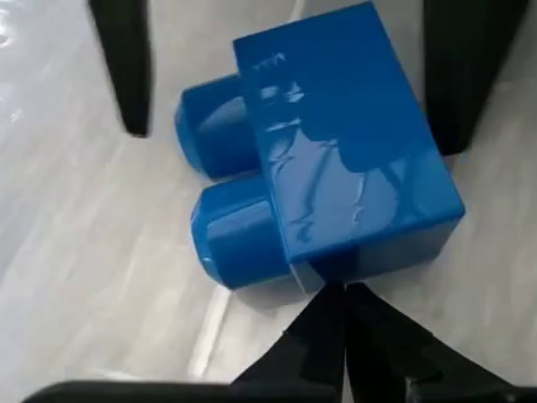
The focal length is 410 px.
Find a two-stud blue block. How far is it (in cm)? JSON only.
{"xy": [337, 209], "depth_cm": 8.4}
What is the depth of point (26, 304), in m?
0.116
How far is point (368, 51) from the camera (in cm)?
9.6
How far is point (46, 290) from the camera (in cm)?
11.6
